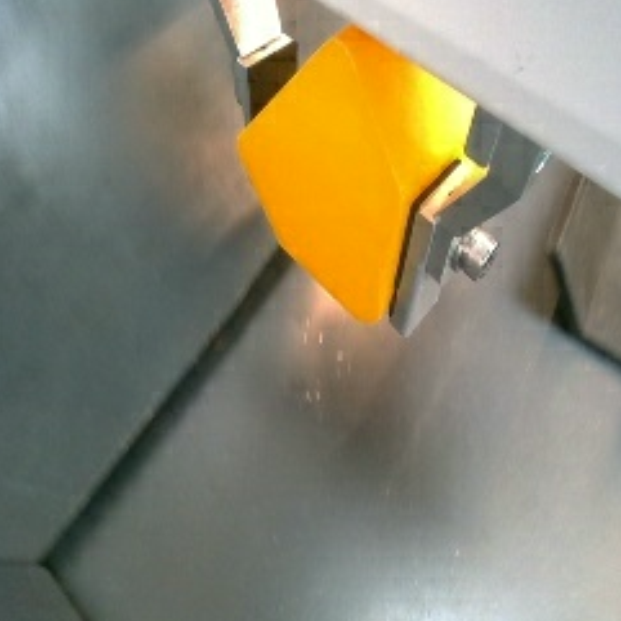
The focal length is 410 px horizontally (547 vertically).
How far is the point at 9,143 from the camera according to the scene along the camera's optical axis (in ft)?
0.514

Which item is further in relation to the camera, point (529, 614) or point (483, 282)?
point (483, 282)

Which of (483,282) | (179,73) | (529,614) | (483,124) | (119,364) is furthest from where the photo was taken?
(483,282)

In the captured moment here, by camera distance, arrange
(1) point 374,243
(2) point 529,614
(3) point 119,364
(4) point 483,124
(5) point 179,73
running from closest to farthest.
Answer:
(4) point 483,124
(1) point 374,243
(2) point 529,614
(3) point 119,364
(5) point 179,73

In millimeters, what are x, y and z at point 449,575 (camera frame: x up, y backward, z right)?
(-78, -157, 55)

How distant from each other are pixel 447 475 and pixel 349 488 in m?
0.043

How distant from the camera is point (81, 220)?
169 mm

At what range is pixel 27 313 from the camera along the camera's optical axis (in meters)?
0.156

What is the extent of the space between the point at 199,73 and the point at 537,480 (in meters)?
0.214

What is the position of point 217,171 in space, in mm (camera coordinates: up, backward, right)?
(53, -205, -47)

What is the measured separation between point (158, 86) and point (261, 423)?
129 millimetres

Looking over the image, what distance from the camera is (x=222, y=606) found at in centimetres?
15.4

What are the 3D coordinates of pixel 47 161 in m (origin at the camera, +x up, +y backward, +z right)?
(0.046, -0.164, -0.108)

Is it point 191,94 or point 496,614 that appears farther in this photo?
point 191,94

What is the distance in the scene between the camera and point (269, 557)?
0.162m

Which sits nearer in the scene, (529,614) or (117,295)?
(529,614)

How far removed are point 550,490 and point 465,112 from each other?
0.129 m

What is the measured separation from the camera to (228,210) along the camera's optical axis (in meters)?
0.206

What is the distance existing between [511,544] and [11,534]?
194mm

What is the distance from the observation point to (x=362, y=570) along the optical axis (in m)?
0.159

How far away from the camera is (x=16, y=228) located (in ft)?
0.513

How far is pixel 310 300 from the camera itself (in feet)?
0.716

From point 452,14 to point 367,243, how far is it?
59mm
